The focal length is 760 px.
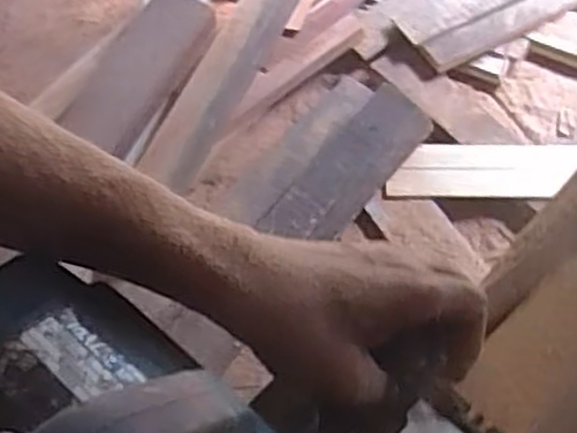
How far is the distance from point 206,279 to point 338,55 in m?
1.186

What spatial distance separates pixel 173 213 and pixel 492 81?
1184 millimetres

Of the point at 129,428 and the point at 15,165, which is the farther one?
the point at 15,165

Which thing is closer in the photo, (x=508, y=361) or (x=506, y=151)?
(x=508, y=361)

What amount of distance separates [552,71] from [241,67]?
0.571 metres

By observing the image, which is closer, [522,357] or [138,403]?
[138,403]

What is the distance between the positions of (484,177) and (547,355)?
0.933 m

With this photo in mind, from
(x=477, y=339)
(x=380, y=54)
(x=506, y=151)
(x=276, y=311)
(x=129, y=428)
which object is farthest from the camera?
(x=380, y=54)

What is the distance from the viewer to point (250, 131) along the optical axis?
151.2cm

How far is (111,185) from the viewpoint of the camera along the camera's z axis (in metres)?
0.338

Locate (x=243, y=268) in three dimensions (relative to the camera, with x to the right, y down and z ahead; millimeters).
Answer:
(-19, 23, 334)

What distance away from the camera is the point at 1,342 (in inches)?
12.62

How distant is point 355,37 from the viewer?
1.446 m

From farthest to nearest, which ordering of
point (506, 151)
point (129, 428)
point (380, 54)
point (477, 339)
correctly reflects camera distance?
point (380, 54) > point (506, 151) > point (477, 339) > point (129, 428)

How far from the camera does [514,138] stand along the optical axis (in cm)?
135.5

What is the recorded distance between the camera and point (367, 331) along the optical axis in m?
0.346

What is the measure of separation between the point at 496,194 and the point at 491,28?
1.105 ft

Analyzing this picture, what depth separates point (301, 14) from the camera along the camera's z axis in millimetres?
1525

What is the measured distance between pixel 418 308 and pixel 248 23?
45.25 inches

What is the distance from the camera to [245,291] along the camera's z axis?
1.088 feet

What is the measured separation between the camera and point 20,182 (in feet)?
1.110

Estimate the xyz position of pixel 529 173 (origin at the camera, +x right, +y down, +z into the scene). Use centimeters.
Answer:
(41.6, -7.6, 128.3)

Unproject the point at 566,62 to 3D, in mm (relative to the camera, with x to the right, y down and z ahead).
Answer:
(518, -288, 1394)
